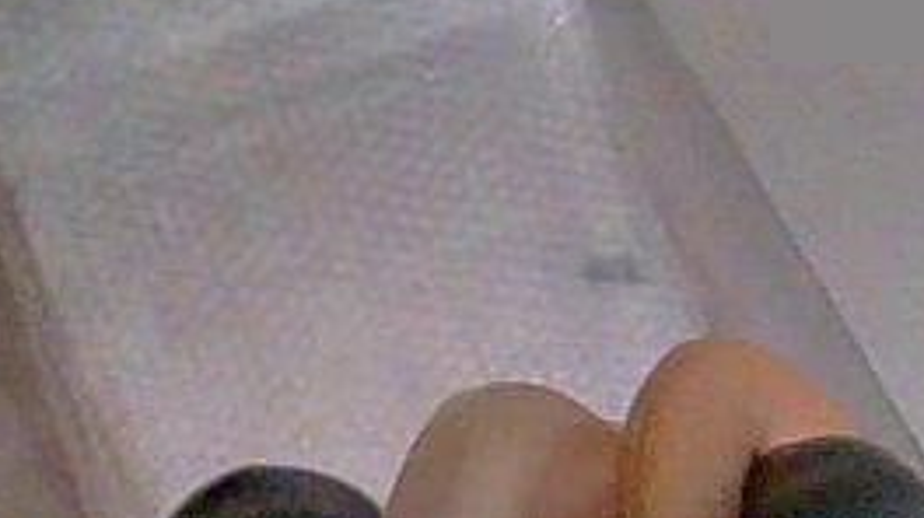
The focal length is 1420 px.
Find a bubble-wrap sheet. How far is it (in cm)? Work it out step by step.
Location: (288, 103)
Opposite edges: (36, 260), (605, 74)
Apparent size = sqrt((605 - 36)^2 + (260 - 74)^2) = 599 px
Physical size: about 27.4 cm
Depth = focal length * physical size / apparent size = 1420 * 27.4 / 599 = 65.0 cm
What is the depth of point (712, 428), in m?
0.097
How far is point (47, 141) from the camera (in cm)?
63.6
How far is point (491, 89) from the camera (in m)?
0.654
